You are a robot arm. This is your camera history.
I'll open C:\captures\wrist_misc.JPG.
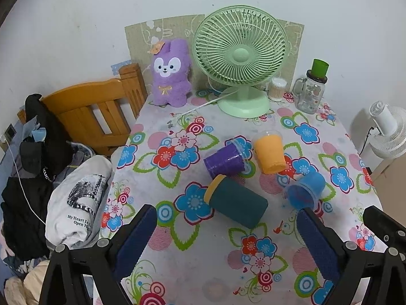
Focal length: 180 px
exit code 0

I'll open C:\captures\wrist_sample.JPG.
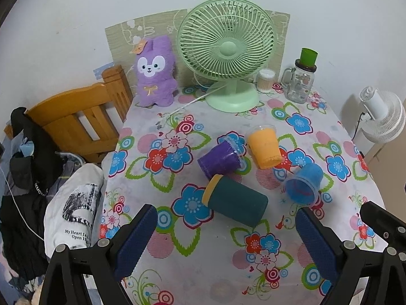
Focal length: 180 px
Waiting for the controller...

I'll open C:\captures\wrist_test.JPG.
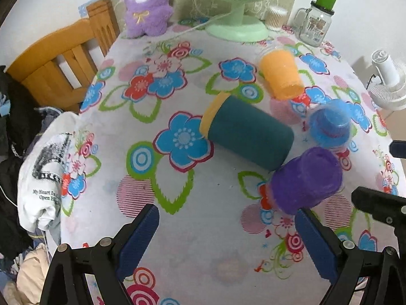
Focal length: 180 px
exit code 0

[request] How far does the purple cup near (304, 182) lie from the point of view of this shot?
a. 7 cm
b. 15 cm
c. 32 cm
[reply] b
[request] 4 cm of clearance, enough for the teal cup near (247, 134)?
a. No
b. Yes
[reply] a
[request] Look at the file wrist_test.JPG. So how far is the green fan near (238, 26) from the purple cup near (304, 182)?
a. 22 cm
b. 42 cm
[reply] b
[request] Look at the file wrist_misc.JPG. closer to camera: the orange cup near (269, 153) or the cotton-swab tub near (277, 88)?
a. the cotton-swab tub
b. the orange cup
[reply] b
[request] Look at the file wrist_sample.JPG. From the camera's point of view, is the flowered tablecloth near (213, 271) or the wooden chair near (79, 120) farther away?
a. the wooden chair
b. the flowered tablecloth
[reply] a
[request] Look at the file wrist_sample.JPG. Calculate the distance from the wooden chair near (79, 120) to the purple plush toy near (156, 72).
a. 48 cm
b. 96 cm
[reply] a
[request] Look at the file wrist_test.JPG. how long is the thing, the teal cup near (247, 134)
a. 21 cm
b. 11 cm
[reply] b
